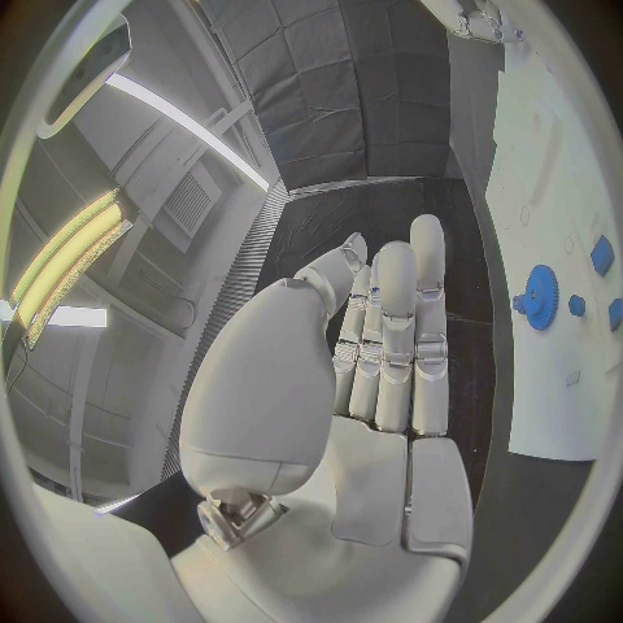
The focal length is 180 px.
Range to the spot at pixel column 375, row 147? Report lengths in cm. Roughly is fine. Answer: That's 107 cm.
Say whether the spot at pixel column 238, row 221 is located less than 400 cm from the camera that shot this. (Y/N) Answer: Y
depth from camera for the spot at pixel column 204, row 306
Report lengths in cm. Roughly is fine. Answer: About 140 cm.
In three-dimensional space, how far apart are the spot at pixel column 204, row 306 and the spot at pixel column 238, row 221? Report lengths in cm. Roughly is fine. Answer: Approximately 86 cm.
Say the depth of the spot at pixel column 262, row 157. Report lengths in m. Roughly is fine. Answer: Depth: 2.15 m.
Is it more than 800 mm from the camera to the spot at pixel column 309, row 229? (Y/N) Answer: Y
